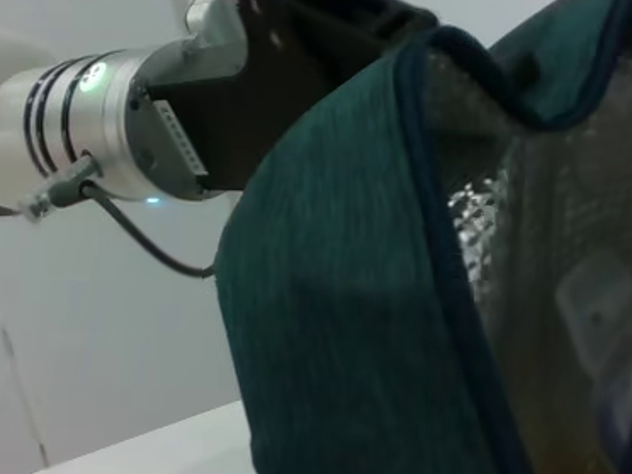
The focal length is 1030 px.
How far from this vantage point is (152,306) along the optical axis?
4.436 ft

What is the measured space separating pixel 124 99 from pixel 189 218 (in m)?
1.050

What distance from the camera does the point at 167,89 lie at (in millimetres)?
305

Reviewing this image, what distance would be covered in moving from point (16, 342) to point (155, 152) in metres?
1.054

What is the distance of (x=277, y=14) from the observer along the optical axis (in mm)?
246

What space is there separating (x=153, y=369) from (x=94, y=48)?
1.397ft

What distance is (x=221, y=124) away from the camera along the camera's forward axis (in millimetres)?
295

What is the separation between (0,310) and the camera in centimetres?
130.2

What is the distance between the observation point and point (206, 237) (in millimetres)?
1369

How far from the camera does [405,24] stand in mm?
241

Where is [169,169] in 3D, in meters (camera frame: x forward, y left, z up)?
(0.325, 0.047, 0.022)

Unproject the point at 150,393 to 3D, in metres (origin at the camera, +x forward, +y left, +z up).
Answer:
(1.363, 0.221, -0.209)

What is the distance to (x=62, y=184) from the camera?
1.137 feet

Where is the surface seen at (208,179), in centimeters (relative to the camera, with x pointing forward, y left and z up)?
(32.1, 3.4, 1.8)

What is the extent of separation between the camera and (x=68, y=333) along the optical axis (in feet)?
4.354

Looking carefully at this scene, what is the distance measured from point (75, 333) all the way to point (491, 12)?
2.567ft
